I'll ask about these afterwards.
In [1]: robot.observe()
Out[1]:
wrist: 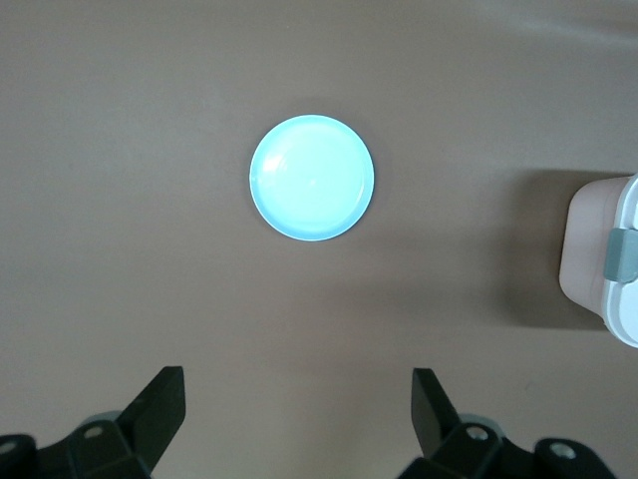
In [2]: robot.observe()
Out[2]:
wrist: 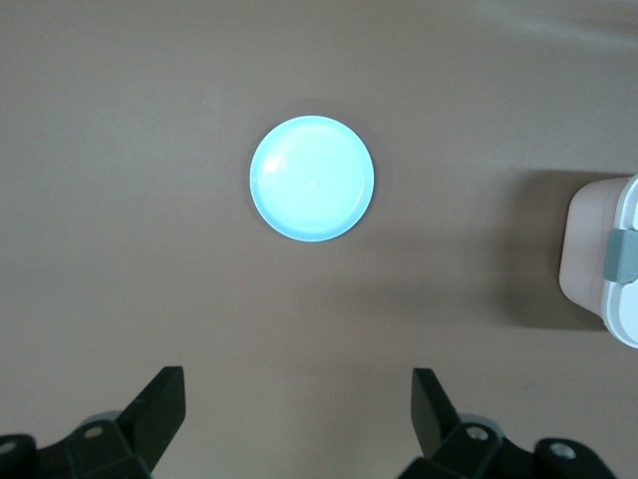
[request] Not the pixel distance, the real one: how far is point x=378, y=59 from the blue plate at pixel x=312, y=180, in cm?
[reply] 20.4
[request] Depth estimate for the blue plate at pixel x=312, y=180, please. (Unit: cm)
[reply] 58.8
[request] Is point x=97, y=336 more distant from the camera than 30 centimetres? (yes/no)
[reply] yes
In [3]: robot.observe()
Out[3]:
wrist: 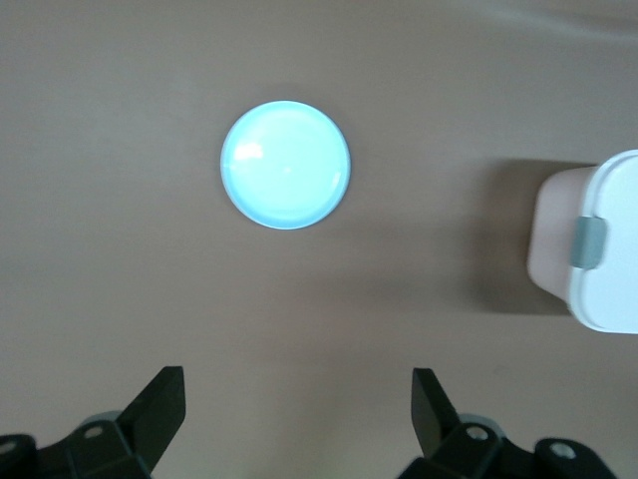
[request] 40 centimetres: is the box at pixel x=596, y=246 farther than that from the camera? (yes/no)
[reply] yes
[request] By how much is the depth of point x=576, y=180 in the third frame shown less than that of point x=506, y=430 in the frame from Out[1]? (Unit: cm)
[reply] 13.6
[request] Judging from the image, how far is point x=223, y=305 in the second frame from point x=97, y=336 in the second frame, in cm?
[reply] 21.2
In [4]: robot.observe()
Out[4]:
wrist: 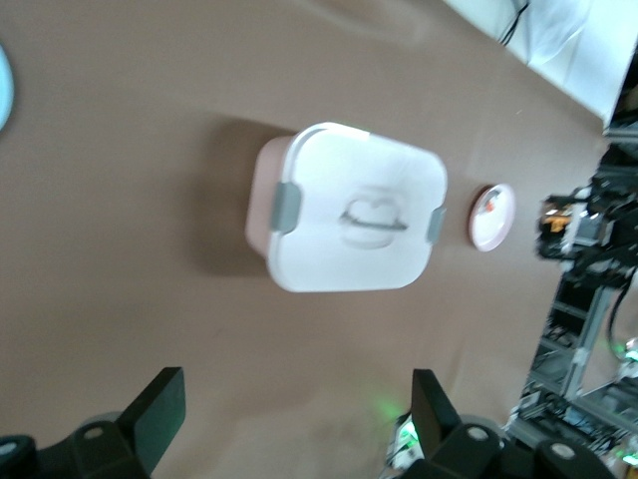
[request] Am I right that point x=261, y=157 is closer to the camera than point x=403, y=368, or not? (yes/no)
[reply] yes
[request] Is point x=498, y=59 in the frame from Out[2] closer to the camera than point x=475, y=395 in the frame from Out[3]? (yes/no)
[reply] yes
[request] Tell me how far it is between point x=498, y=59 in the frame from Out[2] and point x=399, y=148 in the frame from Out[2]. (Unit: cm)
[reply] 19.8
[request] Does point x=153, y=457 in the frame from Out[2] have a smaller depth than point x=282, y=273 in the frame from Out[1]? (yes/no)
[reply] yes
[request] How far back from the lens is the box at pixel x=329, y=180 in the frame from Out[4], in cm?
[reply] 53.3
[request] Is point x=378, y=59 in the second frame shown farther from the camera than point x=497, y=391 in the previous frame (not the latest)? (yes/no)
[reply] no
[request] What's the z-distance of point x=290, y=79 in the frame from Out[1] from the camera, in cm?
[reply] 57.2
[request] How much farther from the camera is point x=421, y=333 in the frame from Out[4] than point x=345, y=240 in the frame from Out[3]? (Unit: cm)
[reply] 41.3
